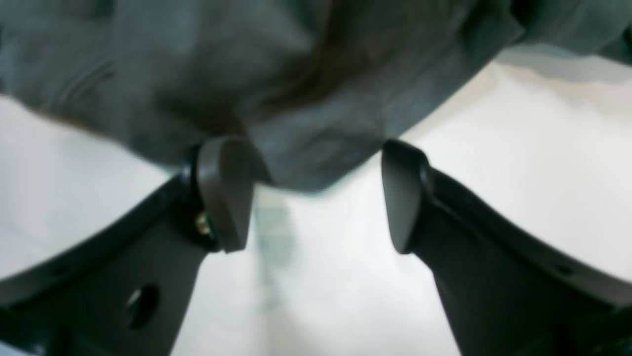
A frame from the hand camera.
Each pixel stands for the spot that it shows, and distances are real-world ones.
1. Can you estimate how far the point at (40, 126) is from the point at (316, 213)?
5.4 in
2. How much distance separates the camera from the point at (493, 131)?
That's 5.0 in.
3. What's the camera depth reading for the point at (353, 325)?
Maybe 6.1 in.
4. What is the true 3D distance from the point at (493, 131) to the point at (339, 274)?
approx 4.1 in
